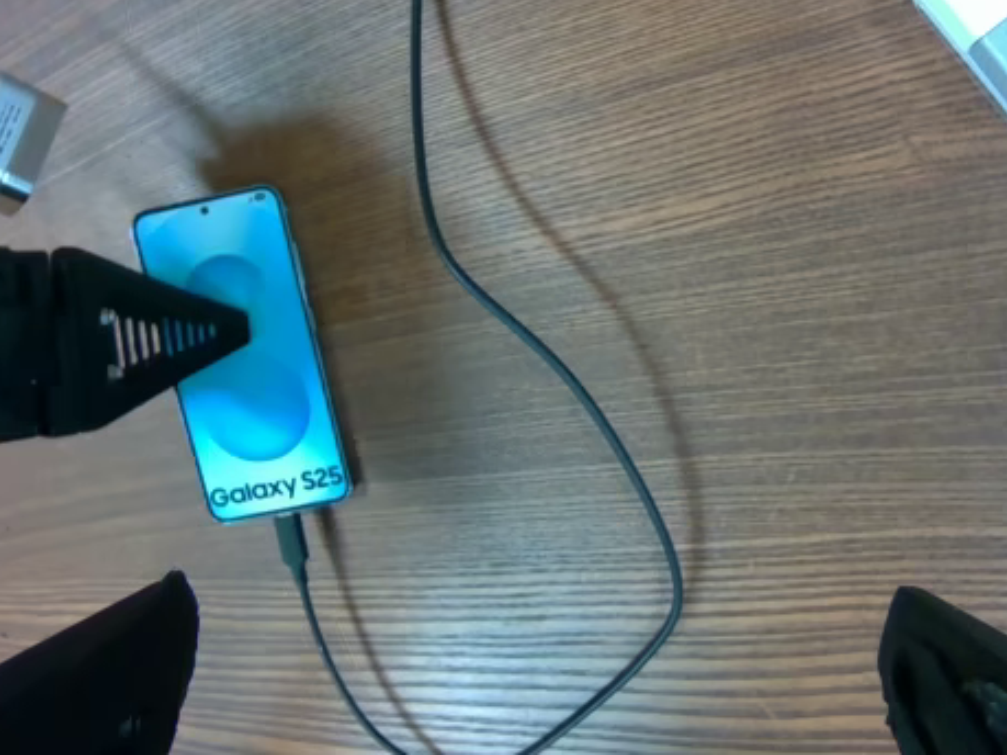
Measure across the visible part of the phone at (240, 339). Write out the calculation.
True span ≈ 14.2 cm
Endpoints: (203, 200), (286, 509)
Apparent span = √((286 − 203)² + (509 − 200)²) = 320 px
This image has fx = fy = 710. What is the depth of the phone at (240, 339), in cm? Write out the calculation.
Distance from the camera = focal length × true span ÷ apparent span = 710 × 14.2 ÷ 320 = 31.5 cm
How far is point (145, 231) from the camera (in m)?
0.306
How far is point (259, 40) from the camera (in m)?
0.307
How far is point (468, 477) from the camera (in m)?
0.306
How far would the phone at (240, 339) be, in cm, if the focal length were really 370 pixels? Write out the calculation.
Distance from the camera = focal length × true span ÷ apparent span = 370 × 14.2 ÷ 320 = 16.4 cm
